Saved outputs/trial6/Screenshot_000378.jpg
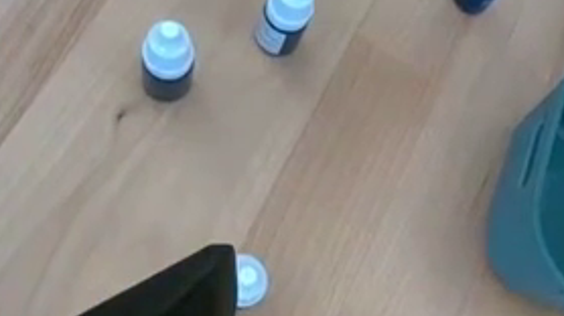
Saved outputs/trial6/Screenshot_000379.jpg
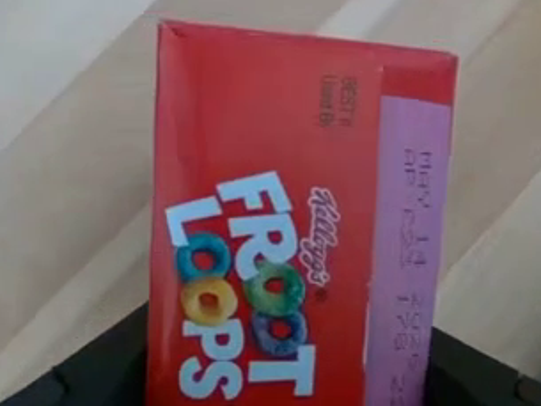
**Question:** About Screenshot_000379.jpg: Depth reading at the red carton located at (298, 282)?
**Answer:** 0.074 metres.

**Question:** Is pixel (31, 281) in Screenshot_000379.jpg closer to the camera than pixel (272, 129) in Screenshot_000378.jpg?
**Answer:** Yes.

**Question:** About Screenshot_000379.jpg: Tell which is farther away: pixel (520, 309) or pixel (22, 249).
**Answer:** Pixel (520, 309).

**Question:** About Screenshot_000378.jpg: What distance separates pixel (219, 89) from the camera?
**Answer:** 0.278 metres.

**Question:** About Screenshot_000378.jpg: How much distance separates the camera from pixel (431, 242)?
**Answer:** 0.276 metres.

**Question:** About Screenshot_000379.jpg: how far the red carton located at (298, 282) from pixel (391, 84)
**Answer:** 0.029 metres.

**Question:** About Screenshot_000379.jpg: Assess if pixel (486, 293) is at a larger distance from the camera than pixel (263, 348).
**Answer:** Yes.

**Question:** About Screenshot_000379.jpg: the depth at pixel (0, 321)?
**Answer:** 0.181 metres.

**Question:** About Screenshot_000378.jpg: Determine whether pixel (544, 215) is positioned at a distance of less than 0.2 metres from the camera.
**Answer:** No.

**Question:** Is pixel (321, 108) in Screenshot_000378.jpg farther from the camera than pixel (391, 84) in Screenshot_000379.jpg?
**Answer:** Yes.

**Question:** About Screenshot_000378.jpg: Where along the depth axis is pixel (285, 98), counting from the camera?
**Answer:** 0.282 metres.

